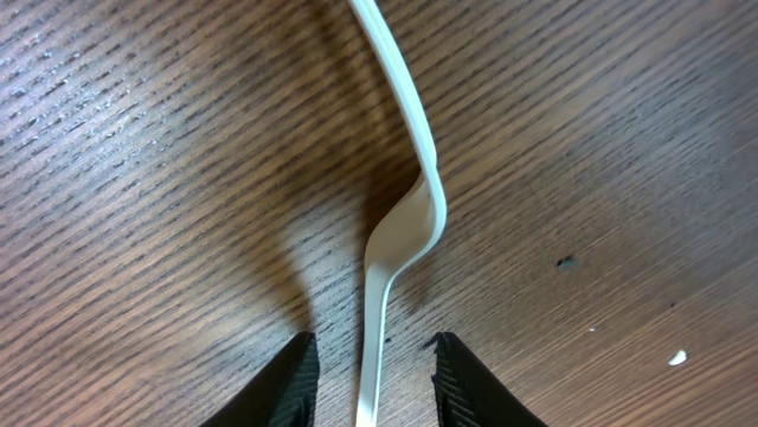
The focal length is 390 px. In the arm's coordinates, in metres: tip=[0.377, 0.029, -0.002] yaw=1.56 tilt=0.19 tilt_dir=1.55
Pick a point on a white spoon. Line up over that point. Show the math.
White spoon: pixel (406, 233)
Spot straight below the gripper: (368, 319)
Gap right in the picture ~ 0.010 m
Gap up in the picture ~ 0.026 m
Picture right, in the arm's axes = (cos(yaw), sin(yaw)) = (cos(1.56), sin(1.56)) = (0.011, 1.000)
Picture up, in the arm's axes = (-sin(yaw), cos(yaw)) = (-1.000, 0.011)
Move = gap right * picture right + gap up * picture up = 0.010 * (0.011, 1.000) + 0.026 * (-1.000, 0.011) = (-0.026, 0.010) m
Goal = tip + move = (0.377, 0.029) + (-0.026, 0.010) = (0.351, 0.039) m
Length of the move = sqrt((-0.026)**2 + 0.010**2) = 0.028 m
Lined up to begin with (within 0.02 m)? 0.028 >= 0.02, so no
